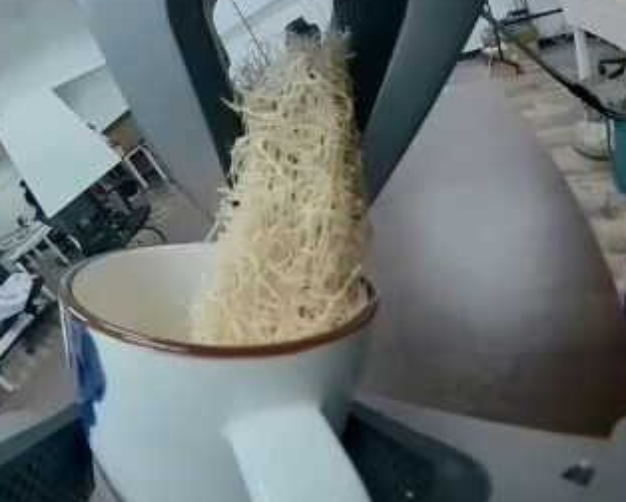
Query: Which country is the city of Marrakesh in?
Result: Marrakesh is in Morocco.
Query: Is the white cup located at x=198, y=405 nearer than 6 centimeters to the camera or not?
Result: yes
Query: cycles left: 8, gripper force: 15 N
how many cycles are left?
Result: 8 cycles
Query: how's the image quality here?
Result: A bit soft and low-res.
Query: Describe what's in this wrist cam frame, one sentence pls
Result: A gripper holds a pale, fibrous loofah-like piece in a white mug with a brown rim, with an office-like room in the background.
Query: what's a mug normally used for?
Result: It's used for drinking hot drinks like coffee or tea.
